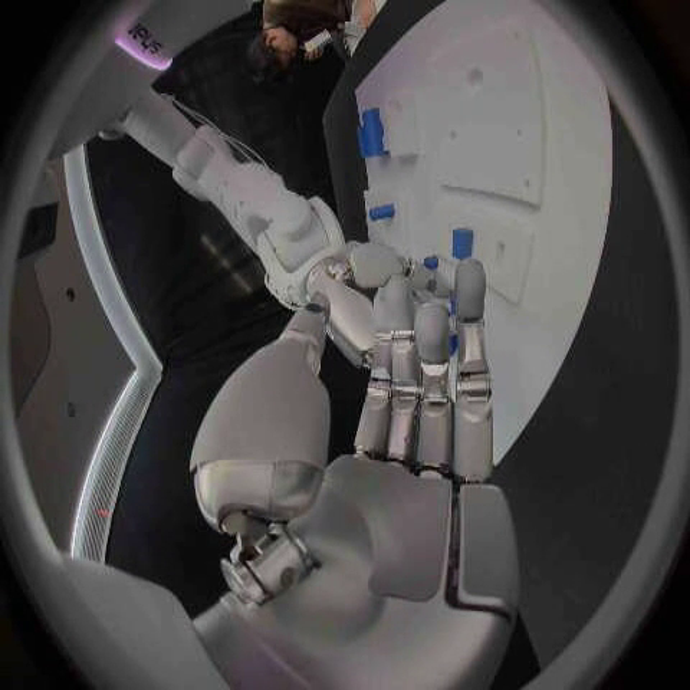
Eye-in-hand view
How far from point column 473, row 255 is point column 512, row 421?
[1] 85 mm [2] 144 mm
2

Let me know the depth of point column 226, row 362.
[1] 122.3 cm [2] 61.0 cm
1

